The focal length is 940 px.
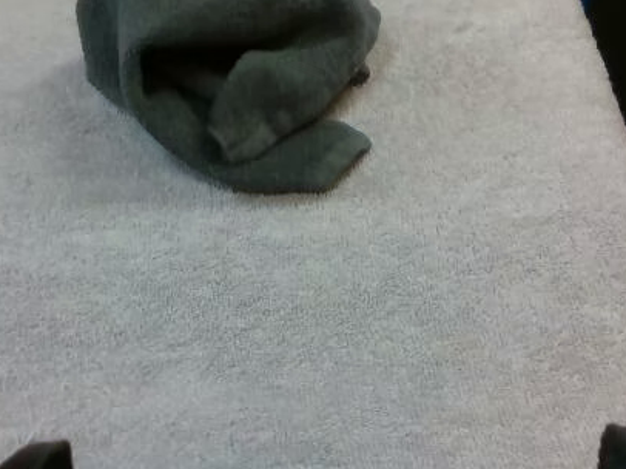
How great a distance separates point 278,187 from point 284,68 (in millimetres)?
68

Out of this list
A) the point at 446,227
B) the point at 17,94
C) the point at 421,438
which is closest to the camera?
the point at 421,438

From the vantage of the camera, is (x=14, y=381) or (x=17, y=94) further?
(x=17, y=94)

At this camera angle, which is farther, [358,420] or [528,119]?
[528,119]

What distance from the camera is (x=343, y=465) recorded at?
36.1cm

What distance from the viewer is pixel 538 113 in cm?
52.0

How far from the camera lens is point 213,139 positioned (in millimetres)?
483

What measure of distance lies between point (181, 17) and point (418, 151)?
0.141 metres

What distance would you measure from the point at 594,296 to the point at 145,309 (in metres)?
0.202

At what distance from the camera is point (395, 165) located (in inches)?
19.54

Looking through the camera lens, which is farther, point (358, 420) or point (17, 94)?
point (17, 94)

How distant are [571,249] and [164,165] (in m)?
0.217

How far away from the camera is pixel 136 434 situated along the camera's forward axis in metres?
0.379

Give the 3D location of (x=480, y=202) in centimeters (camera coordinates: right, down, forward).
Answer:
(8.3, -1.5, 47.0)

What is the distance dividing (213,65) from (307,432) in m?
0.222

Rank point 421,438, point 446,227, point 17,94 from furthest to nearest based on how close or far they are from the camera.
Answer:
point 17,94, point 446,227, point 421,438

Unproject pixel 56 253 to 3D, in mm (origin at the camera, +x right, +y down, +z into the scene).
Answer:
(-128, 10, 465)

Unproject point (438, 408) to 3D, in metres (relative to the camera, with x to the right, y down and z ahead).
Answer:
(0.051, 0.070, 0.379)

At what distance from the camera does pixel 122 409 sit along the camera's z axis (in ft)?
1.279

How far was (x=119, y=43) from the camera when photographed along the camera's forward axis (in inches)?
19.43

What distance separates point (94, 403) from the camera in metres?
0.394

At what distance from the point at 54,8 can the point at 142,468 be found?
1.256 ft

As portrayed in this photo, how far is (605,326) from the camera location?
1.330ft
